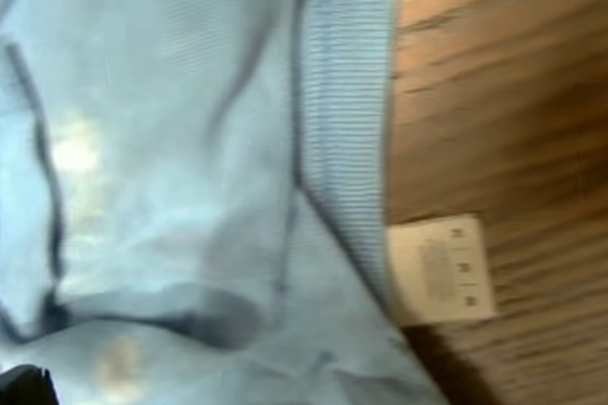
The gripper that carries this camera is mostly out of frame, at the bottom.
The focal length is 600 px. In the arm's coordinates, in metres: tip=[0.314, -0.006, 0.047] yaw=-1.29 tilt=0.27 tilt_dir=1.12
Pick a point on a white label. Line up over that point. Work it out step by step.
White label: at (435, 247)
Where the gripper would land: (378, 271)
Error right in the image: about 0.013 m
Error up in the image: about 0.007 m
Image right, in the arm's axes = (cos(yaw), sin(yaw)) = (cos(-1.29), sin(-1.29)) = (0.277, -0.961)
Image up, in the arm's axes = (-sin(yaw), cos(yaw)) = (0.961, 0.277)
Move = error right * image right + error up * image up = 0.013 * (0.277, -0.961) + 0.007 * (0.961, 0.277) = (0.010, -0.011) m
Target = tip + move = (0.314, -0.006) + (0.010, -0.011) = (0.324, -0.017) m
Distance to move = sqrt(0.010^2 + (-0.011)^2) = 0.015 m
Lined up before moving (within 0.02 m)? 0.015 < 0.02, so yes
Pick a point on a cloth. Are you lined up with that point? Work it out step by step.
Cloth: at (70, 61)
Where the gripper would land: (378, 271)
Error right in the image: about -0.069 m
Error up in the image: about 0.050 m
Image right, in the arm's axes = (cos(yaw), sin(yaw)) = (cos(-1.29), sin(-1.29)) = (0.277, -0.961)
Image up, in the arm's axes = (-sin(yaw), cos(yaw)) = (0.961, 0.277)
Move = error right * image right + error up * image up = -0.069 * (0.277, -0.961) + 0.050 * (0.961, 0.277) = (0.029, 0.080) m
Target = tip + move = (0.314, -0.006) + (0.029, 0.080) = (0.343, 0.074) m
Distance to move = sqrt(0.029^2 + 0.080^2) = 0.085 m
Lined up (within 0.02 m)? 0.085 >= 0.02, so no
